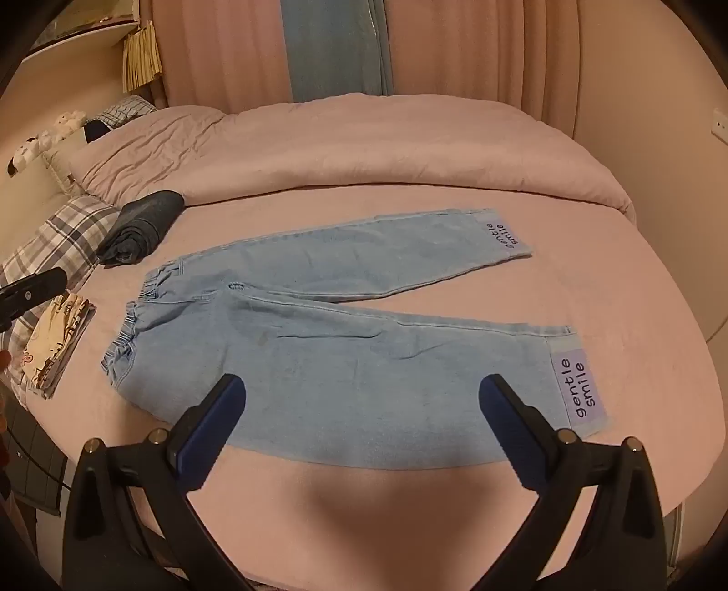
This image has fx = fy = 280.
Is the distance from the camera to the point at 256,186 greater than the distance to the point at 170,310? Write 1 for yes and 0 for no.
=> 1
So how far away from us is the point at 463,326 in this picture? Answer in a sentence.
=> The point at 463,326 sits about 292 mm away.
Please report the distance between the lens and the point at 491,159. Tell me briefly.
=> 480 mm.
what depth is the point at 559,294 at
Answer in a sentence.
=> It's about 310 mm away.
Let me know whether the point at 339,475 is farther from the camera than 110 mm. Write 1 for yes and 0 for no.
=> 1
